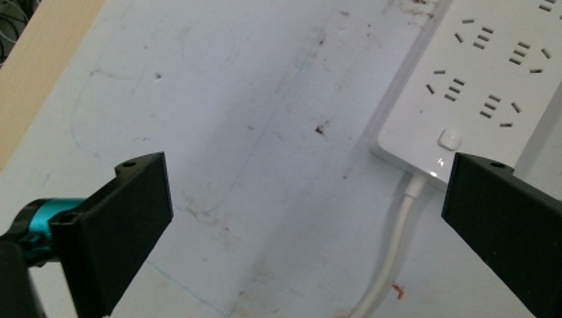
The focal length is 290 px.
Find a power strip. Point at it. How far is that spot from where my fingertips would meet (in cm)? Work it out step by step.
Where the fingertips would meet: at (306, 164), depth ≈ 11.2 cm
Power strip: at (480, 86), depth ≈ 19.5 cm
Ahead = object depth - fingertip depth = 19.5 - 11.2 = 8.3 cm
Right of the fingertips ≈ 12.6 cm
Down from the fingertips ≈ -5.1 cm
Distance = √(ahead² + right² + down²) = √(8.3² + 12.6² + (-5.1)²) = 15.9 cm
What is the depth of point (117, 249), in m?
0.069
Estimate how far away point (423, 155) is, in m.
0.195
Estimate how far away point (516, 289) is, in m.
0.072
